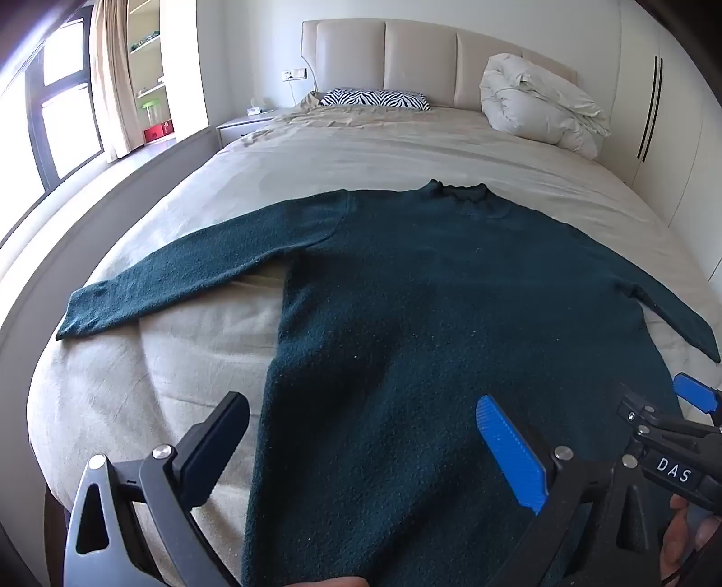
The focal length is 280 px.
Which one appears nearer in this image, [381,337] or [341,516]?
[341,516]

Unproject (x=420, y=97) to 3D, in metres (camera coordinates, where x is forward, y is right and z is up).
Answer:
(1.229, 0.357, 1.251)

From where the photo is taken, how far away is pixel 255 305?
25.8 centimetres

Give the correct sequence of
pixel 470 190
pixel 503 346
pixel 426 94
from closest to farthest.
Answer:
pixel 503 346
pixel 470 190
pixel 426 94

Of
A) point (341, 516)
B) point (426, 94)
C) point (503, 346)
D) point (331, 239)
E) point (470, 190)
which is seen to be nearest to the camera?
point (341, 516)

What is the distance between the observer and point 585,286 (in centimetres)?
27.6

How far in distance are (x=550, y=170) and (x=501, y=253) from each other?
0.618 meters

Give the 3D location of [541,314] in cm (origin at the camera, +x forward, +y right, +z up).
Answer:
(24.9, 19.3, -0.2)

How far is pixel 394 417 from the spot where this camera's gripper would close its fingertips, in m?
0.072

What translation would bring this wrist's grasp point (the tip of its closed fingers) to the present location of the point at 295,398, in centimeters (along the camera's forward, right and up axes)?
(5.9, -4.6, -2.8)

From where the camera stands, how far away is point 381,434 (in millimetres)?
178

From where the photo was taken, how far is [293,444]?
171 millimetres

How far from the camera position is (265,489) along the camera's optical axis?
5.76 inches

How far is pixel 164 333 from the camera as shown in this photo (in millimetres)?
238

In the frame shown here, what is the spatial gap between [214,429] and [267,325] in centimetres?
16.9

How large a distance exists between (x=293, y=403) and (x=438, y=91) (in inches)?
76.59

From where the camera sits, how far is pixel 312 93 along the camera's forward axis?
134.5 centimetres

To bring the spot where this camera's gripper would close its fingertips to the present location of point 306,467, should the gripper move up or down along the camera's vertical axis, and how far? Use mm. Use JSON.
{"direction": "down", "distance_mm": 69}

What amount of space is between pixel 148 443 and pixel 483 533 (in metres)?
0.269

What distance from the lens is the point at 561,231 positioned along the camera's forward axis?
353 millimetres

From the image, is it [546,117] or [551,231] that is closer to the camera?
[551,231]

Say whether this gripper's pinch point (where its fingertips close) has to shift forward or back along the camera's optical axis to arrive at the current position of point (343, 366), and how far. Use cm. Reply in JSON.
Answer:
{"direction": "forward", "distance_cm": 8.0}

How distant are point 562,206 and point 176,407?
2.322ft

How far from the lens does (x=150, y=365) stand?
215 mm

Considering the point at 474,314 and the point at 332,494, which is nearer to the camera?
the point at 332,494

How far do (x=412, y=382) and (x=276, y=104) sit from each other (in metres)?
2.280

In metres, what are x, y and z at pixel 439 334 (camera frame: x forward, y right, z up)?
(0.234, 0.070, -0.019)
